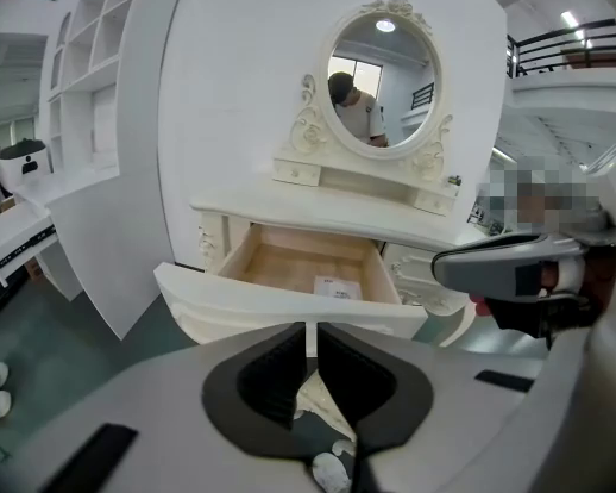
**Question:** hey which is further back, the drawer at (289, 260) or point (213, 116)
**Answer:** point (213, 116)

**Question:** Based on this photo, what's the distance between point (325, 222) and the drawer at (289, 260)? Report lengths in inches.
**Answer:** roughly 5.8in

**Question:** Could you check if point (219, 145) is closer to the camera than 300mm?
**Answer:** no

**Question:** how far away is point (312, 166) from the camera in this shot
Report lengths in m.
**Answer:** roughly 0.575m

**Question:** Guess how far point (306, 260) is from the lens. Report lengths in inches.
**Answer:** roughly 18.4in

